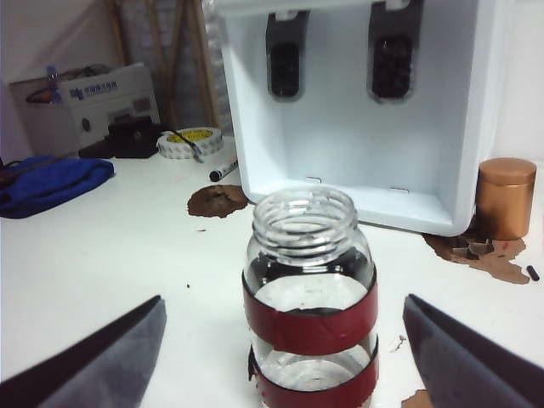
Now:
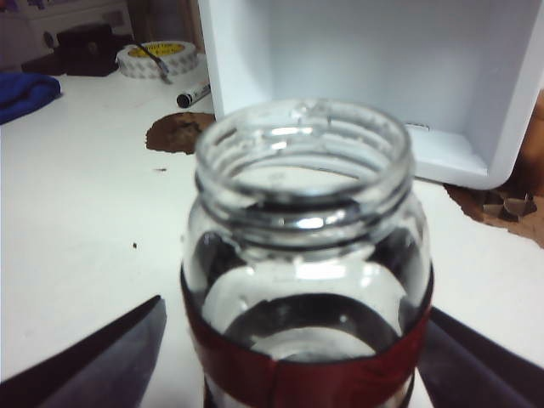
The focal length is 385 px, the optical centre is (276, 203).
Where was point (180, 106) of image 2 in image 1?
[212, 180]
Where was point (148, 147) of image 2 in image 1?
[189, 214]
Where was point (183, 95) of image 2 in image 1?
[214, 172]
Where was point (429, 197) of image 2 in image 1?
[410, 244]
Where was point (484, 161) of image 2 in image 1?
[450, 214]
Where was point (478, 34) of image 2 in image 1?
[434, 123]
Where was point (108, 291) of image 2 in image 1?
[173, 317]
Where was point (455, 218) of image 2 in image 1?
[429, 258]
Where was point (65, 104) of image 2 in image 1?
[118, 181]
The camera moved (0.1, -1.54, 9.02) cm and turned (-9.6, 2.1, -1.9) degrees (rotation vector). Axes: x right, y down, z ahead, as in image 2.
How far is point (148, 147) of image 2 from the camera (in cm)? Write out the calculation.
Match in image 1: (189, 214)
Lens distortion: small
Corrected for the turn = (189, 214) rotated by (9.6, -2.1, 1.9) degrees = (174, 146)
Shift in x = 174 − 148 = 26 px
Pixels from centre = 174 − 276 = -102 px
Depth = (focal length × move right − pixels from centre × move ahead) / shift = (385 × 0.1 − (-102) × 9.02) / 26 = (38.5 − (-920.04)) / 26 = 958.54 / 26 = 36.9 cm
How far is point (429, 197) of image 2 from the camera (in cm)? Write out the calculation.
Match in image 1: (410, 244)
Lens distortion: small
Corrected for the turn = (410, 244) rotated by (9.6, -2.1, 1.9) degrees = (393, 183)
Shift in x = 393 − 429 = -36 px
Pixels from centre = 393 − 276 = 117 px
Depth = (focal length × move right − pixels from centre × move ahead) / shift = (385 × 0.1 − 117 × 9.02) / (-36) = (38.5 − 1055.34) / (-36) = -1016.84 / (-36) = 28.2 cm
